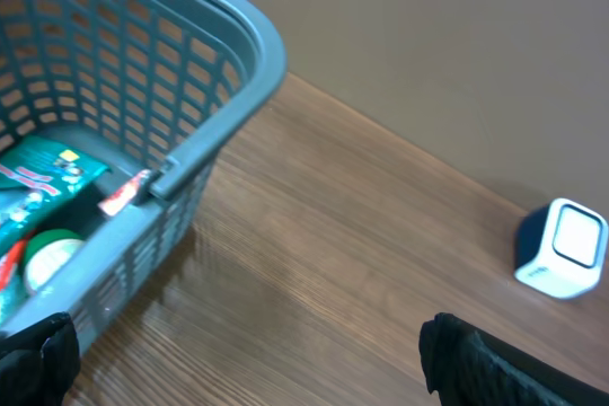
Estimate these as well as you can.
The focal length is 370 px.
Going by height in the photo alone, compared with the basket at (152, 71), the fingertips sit lower.
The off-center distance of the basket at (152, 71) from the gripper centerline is 9.6 centimetres to the left.
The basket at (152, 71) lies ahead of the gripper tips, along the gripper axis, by 29.2 centimetres.
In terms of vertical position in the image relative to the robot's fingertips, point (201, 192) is further up.
